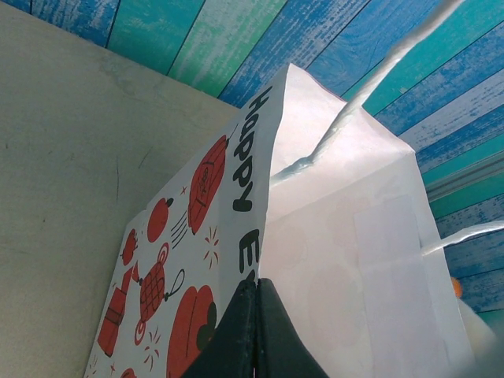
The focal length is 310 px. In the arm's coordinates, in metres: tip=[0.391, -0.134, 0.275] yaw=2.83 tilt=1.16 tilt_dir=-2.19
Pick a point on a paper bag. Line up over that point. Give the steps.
Paper bag: at (372, 307)
Where the gripper would land: (188, 321)
Gap right in the image ≈ 0.118 m
Gap up in the image ≈ 0.020 m
Image right, in the arm's axes = (cos(yaw), sin(yaw)) = (cos(2.83), sin(2.83)) = (-0.952, 0.307)
Image up, in the arm's axes = (-sin(yaw), cos(yaw)) = (-0.307, -0.952)
Move = gap right × image right + gap up × image up = 0.118 × (-0.952, 0.307) + 0.020 × (-0.307, -0.952) = (-0.118, 0.017) m
Goal = tip + move = (0.391, -0.134) + (-0.118, 0.017) = (0.273, -0.117) m
Distance to move = √((-0.118)² + 0.017²) = 0.119 m
Already lined up (within 0.02 m)? 0.119 ≥ 0.02, so no
